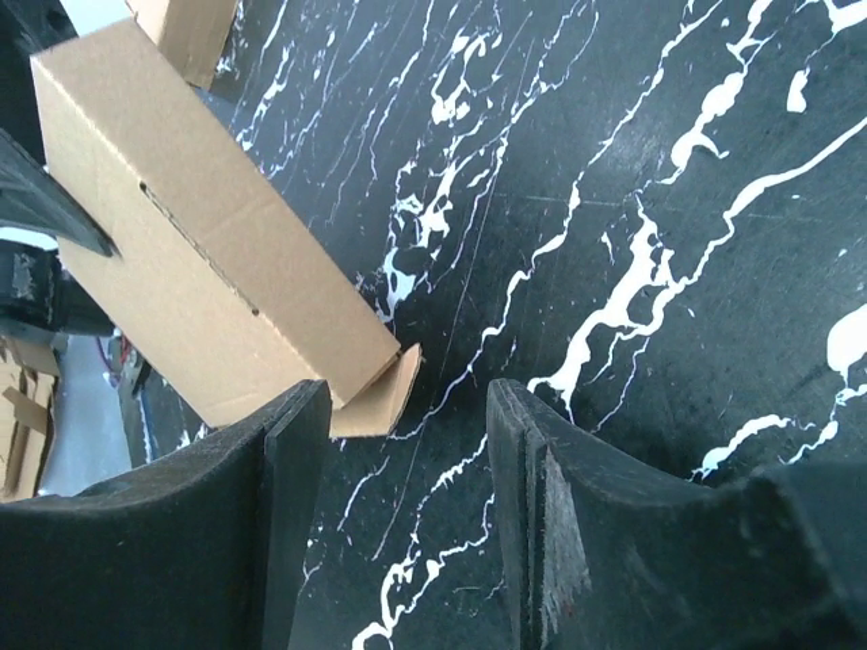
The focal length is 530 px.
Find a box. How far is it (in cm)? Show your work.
Location: (221, 287)
Opposite edges: (34, 69), (352, 435)
Apparent size = √((352 - 34)² + (435 - 69)²) = 485 px
Actual size ≈ 15.0 cm
Depth = focal length · actual size / apparent size = 530 · 15.0 / 485 = 16.4 cm
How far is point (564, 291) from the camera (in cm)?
18.5
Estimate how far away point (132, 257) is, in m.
0.21
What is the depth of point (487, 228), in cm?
21.4
